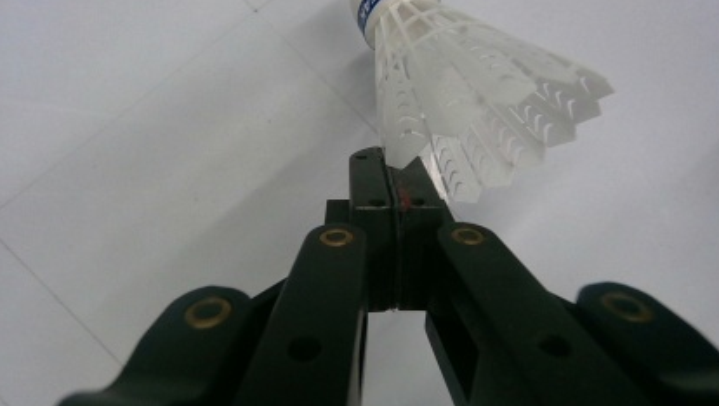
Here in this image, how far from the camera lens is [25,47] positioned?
0.446 feet

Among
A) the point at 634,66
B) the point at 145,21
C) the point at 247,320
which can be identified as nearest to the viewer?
the point at 247,320

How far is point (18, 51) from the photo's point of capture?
136 millimetres

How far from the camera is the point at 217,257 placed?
0.133 metres

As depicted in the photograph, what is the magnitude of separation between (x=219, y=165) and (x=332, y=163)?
0.041 meters

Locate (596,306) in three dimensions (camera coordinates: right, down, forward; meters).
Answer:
(0.039, 0.017, 0.061)

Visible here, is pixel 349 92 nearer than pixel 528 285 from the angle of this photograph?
No

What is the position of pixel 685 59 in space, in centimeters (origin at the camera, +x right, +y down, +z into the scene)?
(14.6, -6.4, 16.7)

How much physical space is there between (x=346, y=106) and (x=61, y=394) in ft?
0.450

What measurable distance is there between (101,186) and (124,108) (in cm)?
3.0

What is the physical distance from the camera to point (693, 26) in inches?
6.70

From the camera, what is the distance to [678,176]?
158 mm

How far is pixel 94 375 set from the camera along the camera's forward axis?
12.3 cm

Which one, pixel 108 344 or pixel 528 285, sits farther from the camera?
pixel 108 344

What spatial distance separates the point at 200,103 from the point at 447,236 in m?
0.108

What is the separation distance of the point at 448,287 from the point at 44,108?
0.151 metres

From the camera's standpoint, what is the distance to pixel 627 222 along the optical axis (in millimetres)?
153

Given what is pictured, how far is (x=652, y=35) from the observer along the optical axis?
0.167m

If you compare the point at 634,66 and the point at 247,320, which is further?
the point at 634,66

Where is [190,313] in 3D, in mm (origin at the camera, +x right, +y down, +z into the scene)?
(-27, 18, 61)

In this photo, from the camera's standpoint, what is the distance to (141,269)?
129 mm

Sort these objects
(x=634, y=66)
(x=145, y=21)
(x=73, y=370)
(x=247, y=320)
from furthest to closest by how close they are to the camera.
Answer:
(x=634, y=66), (x=145, y=21), (x=73, y=370), (x=247, y=320)

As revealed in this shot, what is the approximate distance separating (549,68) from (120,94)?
0.143m
